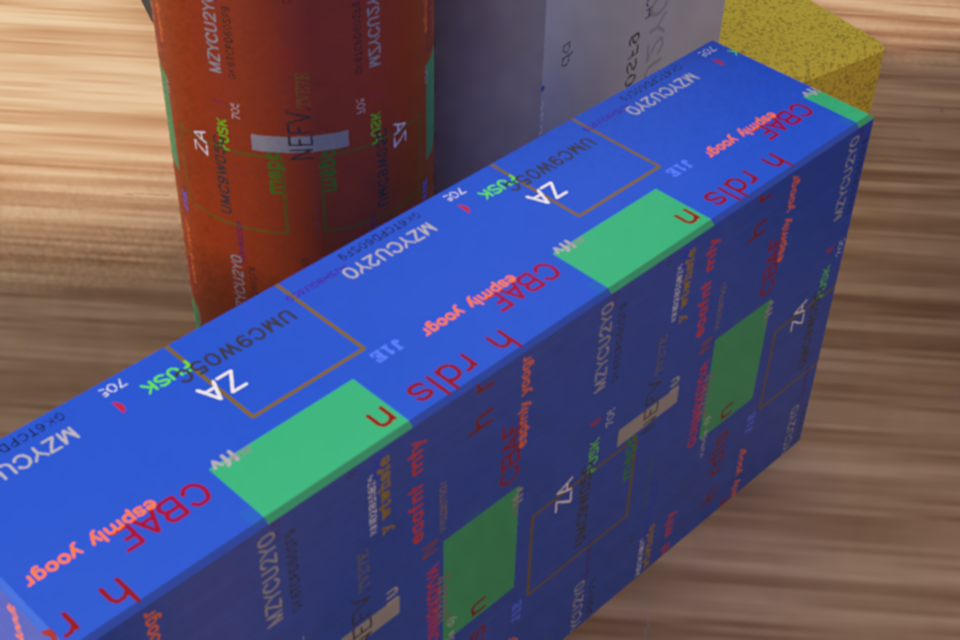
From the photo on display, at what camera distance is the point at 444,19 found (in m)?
0.297

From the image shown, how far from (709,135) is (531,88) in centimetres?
4.5

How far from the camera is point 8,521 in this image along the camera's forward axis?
190 millimetres

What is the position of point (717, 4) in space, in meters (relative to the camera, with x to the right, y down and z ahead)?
(0.055, -0.073, 0.341)

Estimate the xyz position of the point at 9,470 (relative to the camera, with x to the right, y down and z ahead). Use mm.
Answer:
(-63, 20, 197)

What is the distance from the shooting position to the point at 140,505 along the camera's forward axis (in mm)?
193

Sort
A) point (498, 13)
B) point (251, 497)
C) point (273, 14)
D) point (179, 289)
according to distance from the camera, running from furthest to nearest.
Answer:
point (179, 289) > point (498, 13) > point (273, 14) > point (251, 497)

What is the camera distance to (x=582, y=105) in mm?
308

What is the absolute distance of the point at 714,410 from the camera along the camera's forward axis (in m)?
0.281

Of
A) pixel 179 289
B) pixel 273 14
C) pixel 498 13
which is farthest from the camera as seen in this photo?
pixel 179 289

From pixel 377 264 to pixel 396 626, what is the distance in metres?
0.057

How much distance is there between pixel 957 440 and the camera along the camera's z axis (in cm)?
32.5

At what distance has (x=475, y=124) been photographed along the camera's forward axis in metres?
0.308

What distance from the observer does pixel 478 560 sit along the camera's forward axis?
240 mm

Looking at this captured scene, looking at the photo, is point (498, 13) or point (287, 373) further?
point (498, 13)

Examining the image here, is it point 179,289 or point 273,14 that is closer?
point 273,14

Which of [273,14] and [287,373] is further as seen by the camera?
[273,14]

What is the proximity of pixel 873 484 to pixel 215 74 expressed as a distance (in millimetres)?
161

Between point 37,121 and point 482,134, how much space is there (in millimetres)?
164

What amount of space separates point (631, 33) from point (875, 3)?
0.193 meters

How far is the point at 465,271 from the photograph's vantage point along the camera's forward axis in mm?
231

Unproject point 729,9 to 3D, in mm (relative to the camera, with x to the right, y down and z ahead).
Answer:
(68, -85, 403)

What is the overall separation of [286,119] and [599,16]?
71 millimetres
